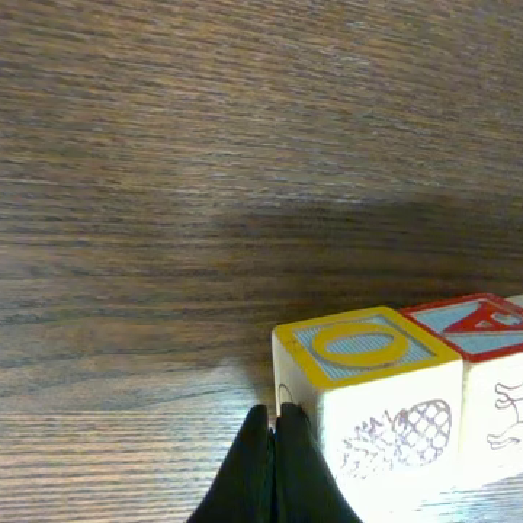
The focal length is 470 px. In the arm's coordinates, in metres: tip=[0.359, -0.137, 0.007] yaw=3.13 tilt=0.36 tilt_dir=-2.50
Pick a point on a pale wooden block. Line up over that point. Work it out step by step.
Pale wooden block: at (517, 349)
Where the gripper would land: (253, 386)
Offset right in the image ≈ 0.048 m
Offset up in the image ≈ 0.016 m
Image right, in the arm's axes = (cos(yaw), sin(yaw)) = (cos(3.13), sin(3.13)) = (-1.000, 0.012)
Image up, in the arm's axes = (-sin(yaw), cos(yaw)) = (-0.012, -1.000)
Move = offset right * image right + offset up * image up = 0.048 * (-1.000, 0.012) + 0.016 * (-0.012, -1.000) = (-0.048, -0.015) m
Target = tip + move = (0.359, -0.137) + (-0.048, -0.015) = (0.311, -0.152) m
Length of the move = sqrt((-0.048)^2 + (-0.015)^2) = 0.050 m
Lined up before moving (within 0.02 m)? 0.050 >= 0.02, so no
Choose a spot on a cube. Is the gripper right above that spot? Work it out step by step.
Cube: at (369, 372)
Where the gripper would land: (253, 386)
Offset right in the image ≈ 0.015 m
Offset up in the image ≈ 0.015 m
Image right, in the arm's axes = (cos(yaw), sin(yaw)) = (cos(3.13), sin(3.13)) = (-1.000, 0.012)
Image up, in the arm's axes = (-sin(yaw), cos(yaw)) = (-0.012, -1.000)
Move = offset right * image right + offset up * image up = 0.015 * (-1.000, 0.012) + 0.015 * (-0.012, -1.000) = (-0.015, -0.015) m
Target = tip + move = (0.359, -0.137) + (-0.015, -0.015) = (0.344, -0.152) m
Length of the move = sqrt((-0.015)^2 + (-0.015)^2) = 0.021 m
Lined up (within 0.02 m)? 0.021 >= 0.02, so no
